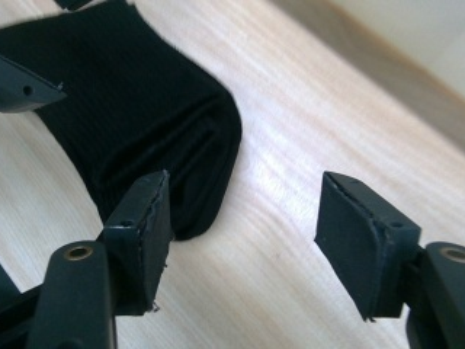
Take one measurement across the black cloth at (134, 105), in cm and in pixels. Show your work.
Real span: about 8.9 cm
Edges: (66, 152), (194, 66)
Span in pixels = sqrt((194 - 66)^2 + (152 - 66)^2) = 154 px
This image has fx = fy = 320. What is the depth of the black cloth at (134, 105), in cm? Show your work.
Distance = focal length * real span / span in pixels = 320 * 8.9 / 154 = 18.5 cm
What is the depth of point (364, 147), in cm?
16.6
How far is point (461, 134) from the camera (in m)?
0.16
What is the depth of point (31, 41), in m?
0.19
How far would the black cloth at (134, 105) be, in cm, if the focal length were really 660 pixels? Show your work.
Distance = focal length * real span / span in pixels = 660 * 8.9 / 154 = 38.1 cm
